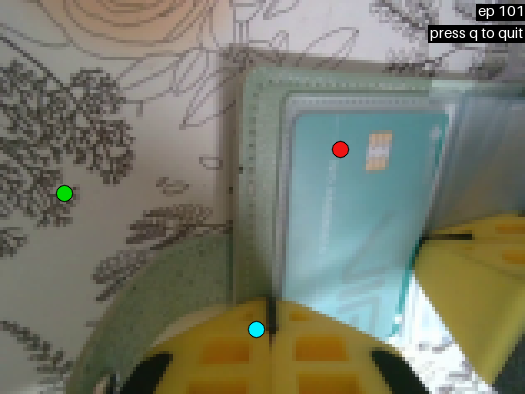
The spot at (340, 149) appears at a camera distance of 8.4 centimetres.
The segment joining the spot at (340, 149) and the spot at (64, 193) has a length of 6.5 centimetres.
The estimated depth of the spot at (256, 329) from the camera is 7.2 centimetres.
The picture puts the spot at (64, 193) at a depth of 6.7 centimetres.
